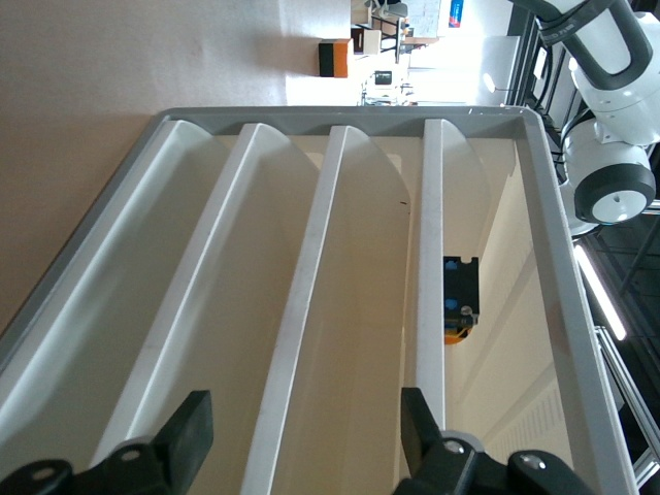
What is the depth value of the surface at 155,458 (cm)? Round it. ~11 centimetres
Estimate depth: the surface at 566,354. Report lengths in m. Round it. ~0.18 metres
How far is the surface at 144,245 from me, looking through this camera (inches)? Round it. ~11 inches
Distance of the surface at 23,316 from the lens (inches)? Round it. ~8 inches
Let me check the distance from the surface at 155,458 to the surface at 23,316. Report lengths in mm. ~159 millimetres
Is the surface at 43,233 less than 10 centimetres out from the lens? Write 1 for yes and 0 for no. 0
